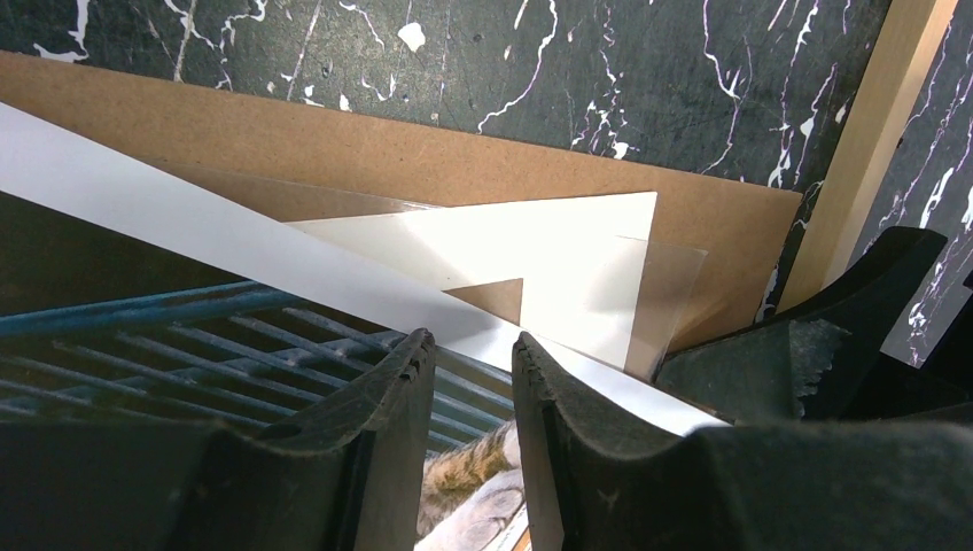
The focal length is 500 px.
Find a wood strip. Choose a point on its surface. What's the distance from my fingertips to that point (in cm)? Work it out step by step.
Where the fingertips would meet: pixel (469, 339), depth ≈ 14.9 cm
Wood strip: pixel (873, 152), depth ≈ 20.2 cm
Ahead = object depth − fingertip depth = 20.2 − 14.9 = 5.3 cm
Right of the fingertips ≈ 16.6 cm
Down from the fingertips ≈ -7.0 cm
Straight-line distance = √(ahead² + right² + down²) = √(5.3² + 16.6² + (-7.0)²) = 18.8 cm
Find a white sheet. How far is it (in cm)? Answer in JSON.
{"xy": [62, 171], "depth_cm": 9.5}
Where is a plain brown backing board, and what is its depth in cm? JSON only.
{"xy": [156, 119], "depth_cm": 10.1}
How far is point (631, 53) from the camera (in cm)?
14.8
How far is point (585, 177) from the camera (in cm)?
15.6
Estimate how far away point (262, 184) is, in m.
0.114
